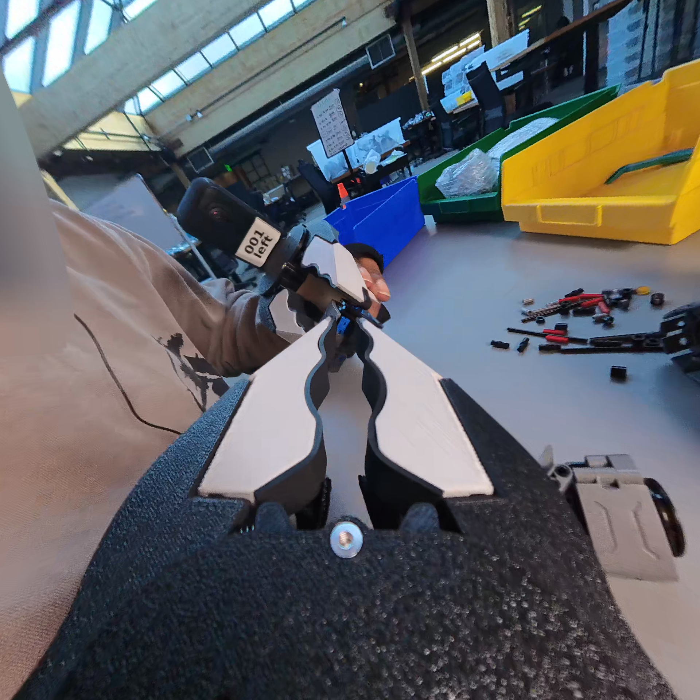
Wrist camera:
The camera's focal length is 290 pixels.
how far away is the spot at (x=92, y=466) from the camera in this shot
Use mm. Approx. 174 mm
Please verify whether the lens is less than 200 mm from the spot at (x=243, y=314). No
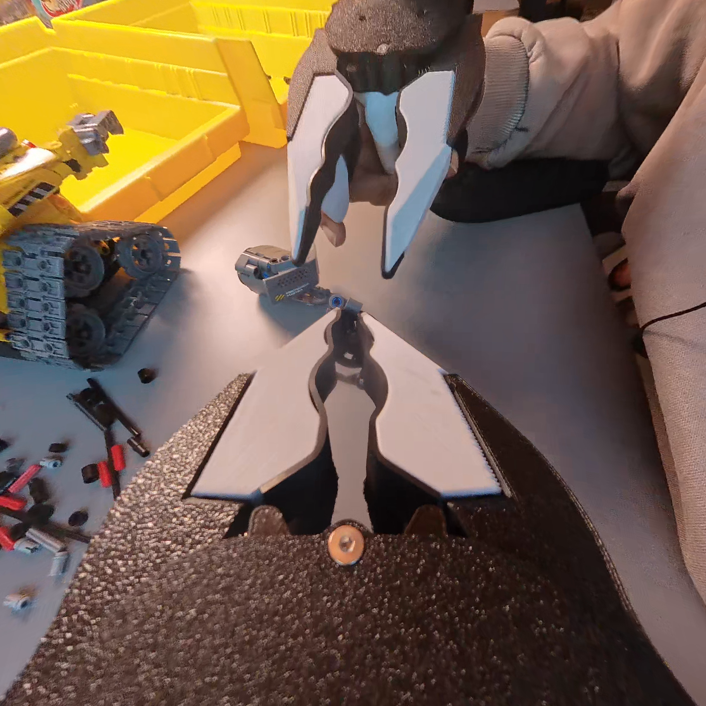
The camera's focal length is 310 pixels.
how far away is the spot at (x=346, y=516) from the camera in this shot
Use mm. Approx. 170 mm
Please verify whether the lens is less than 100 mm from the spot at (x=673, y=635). No
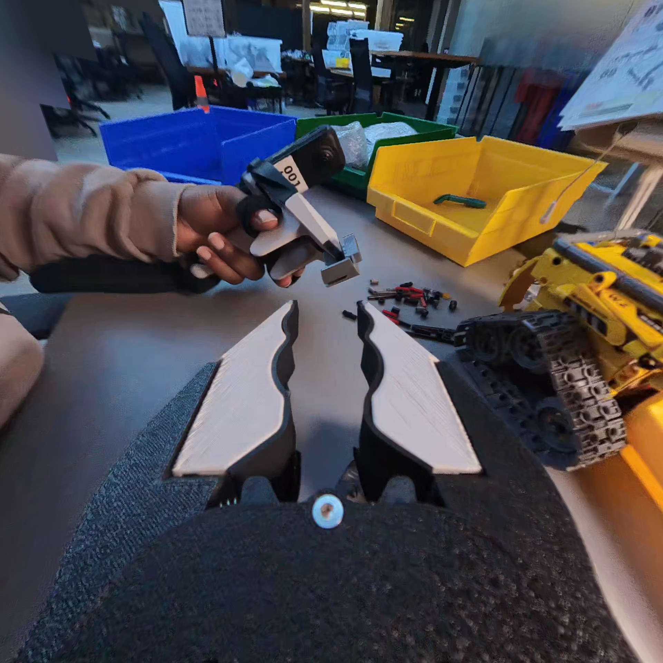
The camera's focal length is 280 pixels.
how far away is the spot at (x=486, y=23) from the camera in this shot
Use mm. Approx. 4027 mm
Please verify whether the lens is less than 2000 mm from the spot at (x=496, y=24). No
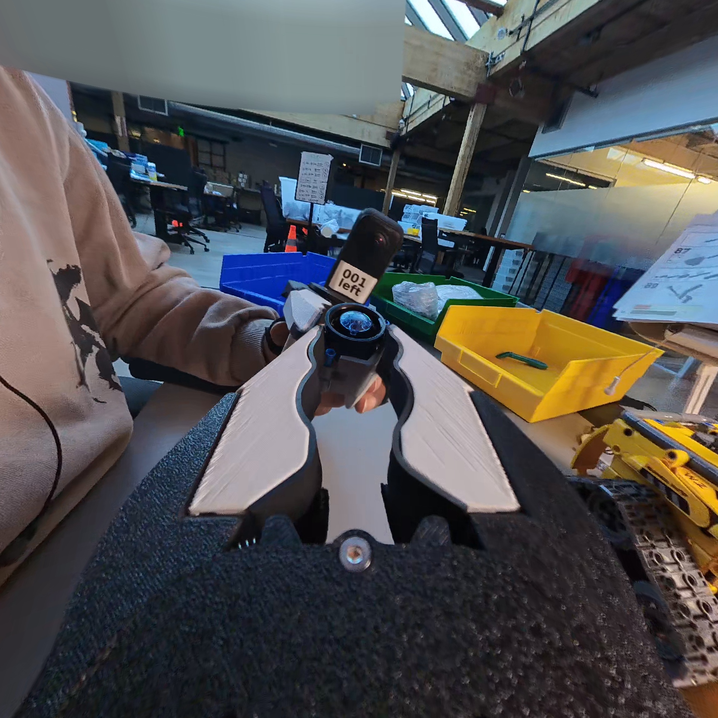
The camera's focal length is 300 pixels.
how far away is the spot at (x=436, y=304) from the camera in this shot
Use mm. Approx. 615 mm
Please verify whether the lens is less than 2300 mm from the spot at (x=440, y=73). No
